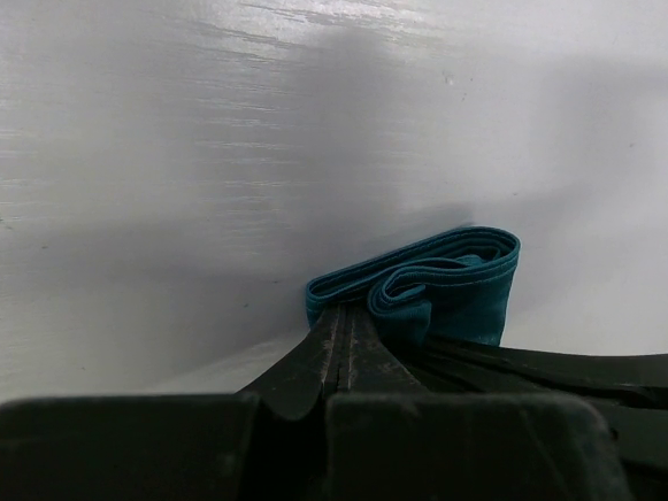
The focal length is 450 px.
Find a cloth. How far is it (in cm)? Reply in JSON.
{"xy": [443, 285], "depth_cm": 14.6}
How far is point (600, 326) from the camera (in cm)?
25.6
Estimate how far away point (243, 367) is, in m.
0.145
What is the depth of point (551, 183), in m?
0.180
